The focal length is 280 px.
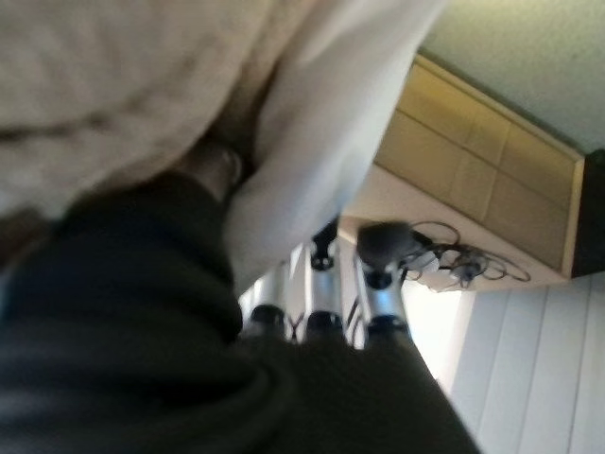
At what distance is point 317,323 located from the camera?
0.360 ft

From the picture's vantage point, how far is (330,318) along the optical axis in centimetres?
11.1

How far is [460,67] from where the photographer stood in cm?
55.5

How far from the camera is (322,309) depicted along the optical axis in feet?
0.38
